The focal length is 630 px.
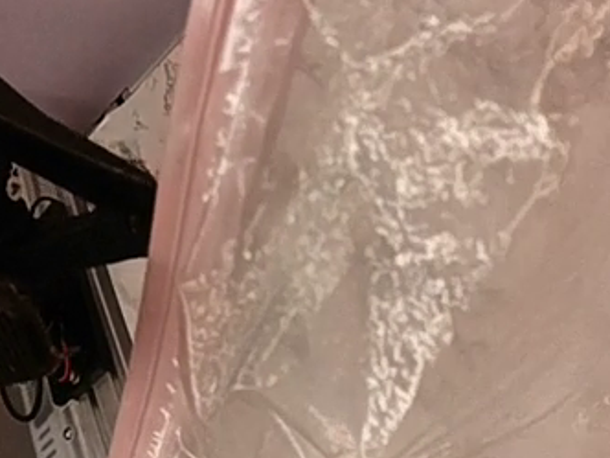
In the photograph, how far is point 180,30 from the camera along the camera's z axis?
603mm

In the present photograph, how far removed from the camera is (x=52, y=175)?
0.416ft

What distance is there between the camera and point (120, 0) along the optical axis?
583 mm

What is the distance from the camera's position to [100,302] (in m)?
0.495

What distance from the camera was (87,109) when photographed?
0.648 meters

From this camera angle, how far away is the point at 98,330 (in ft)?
1.587

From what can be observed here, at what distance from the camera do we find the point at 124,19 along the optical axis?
59.8cm

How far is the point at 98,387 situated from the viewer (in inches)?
18.20

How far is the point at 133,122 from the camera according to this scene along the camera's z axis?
563mm
